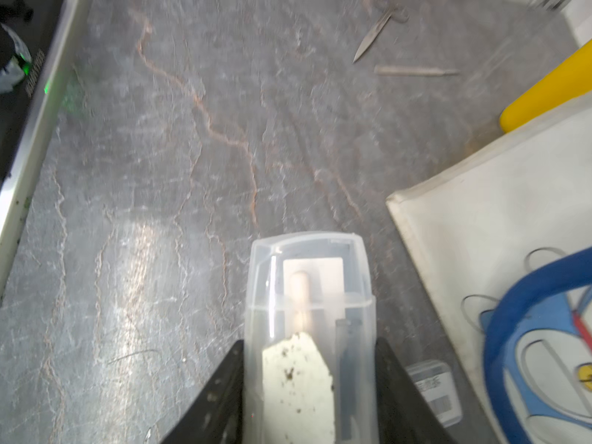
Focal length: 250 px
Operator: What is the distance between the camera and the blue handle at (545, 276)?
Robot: approximately 0.128 m
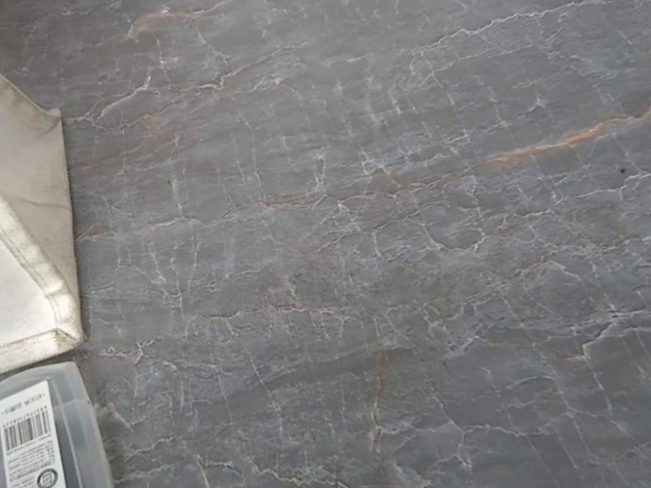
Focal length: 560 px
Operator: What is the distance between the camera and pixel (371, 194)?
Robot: approximately 0.293 m
